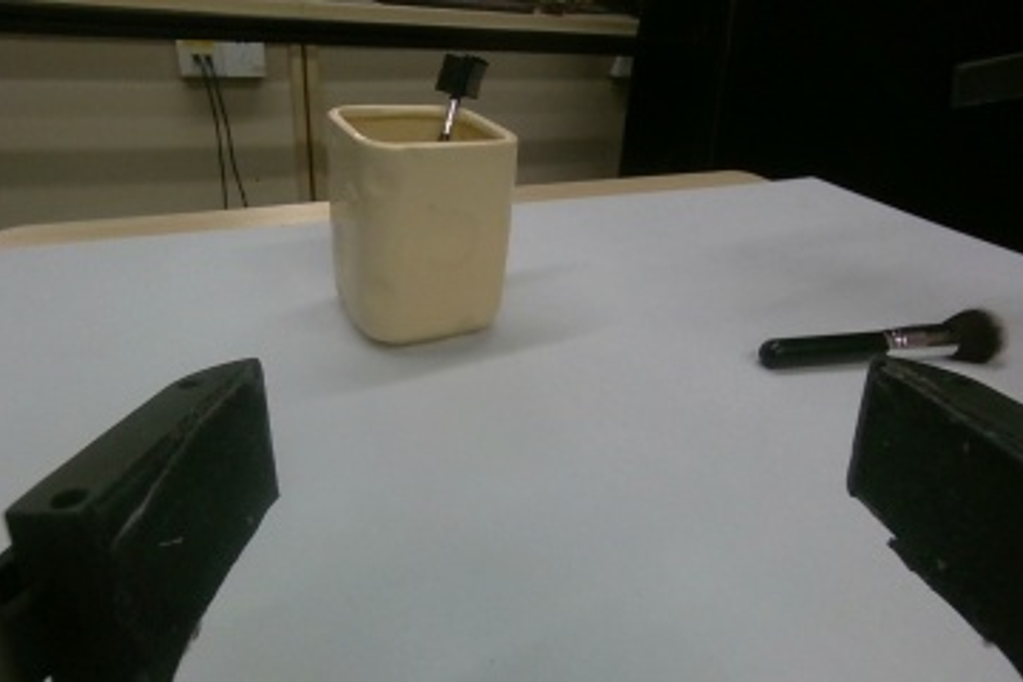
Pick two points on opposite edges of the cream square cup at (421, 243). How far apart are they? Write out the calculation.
True size ≈ 13.2 cm
Edges: (421, 106), (421, 339)
Apparent size = 339 - 106 = 233 px
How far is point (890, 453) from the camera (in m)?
0.084
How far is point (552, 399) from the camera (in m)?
0.305
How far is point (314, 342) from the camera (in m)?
0.330
